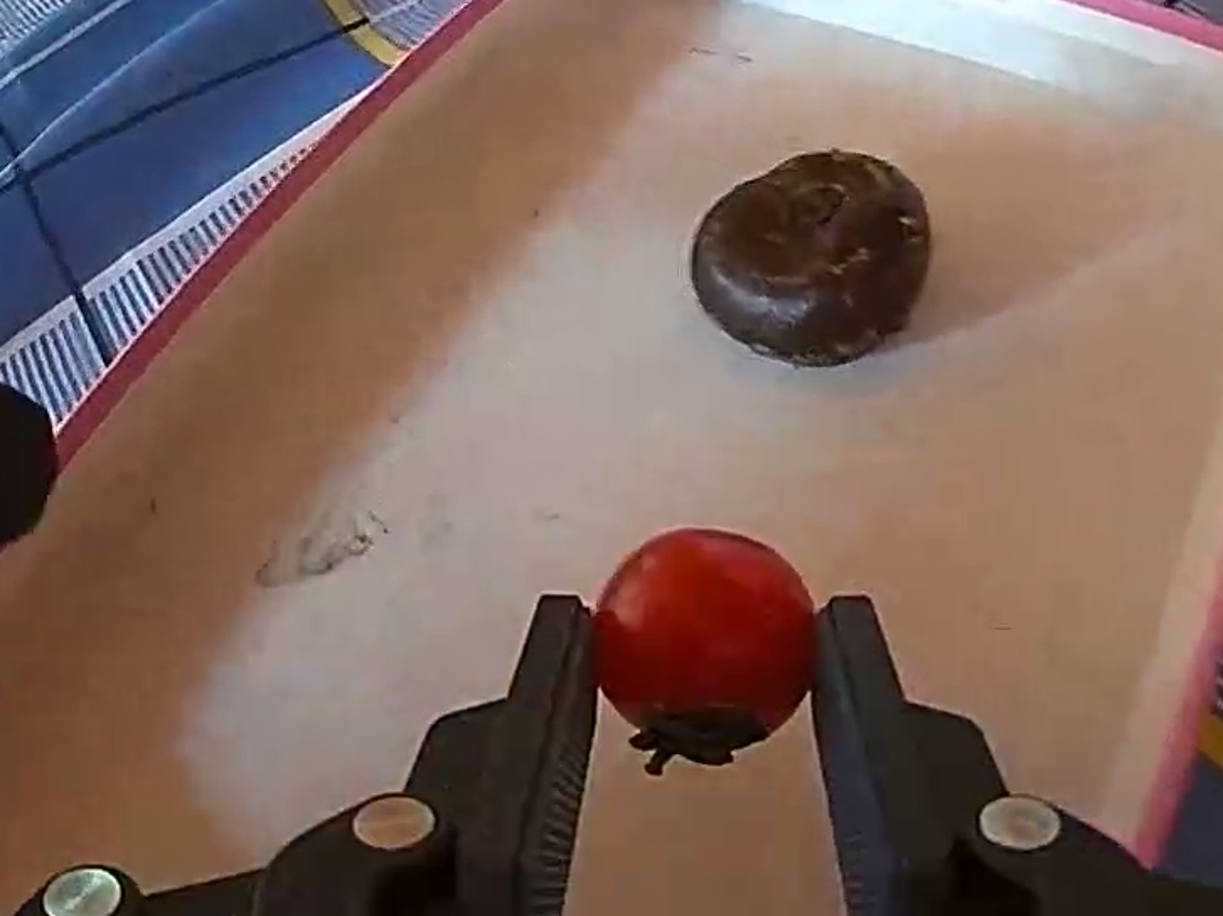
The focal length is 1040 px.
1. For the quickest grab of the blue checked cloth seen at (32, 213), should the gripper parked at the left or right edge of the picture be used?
left
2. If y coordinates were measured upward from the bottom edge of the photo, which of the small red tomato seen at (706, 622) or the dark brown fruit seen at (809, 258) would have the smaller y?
the small red tomato
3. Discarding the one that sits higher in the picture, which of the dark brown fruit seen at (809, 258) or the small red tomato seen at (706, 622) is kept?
the small red tomato
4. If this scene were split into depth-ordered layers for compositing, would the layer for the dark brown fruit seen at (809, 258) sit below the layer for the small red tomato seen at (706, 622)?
yes
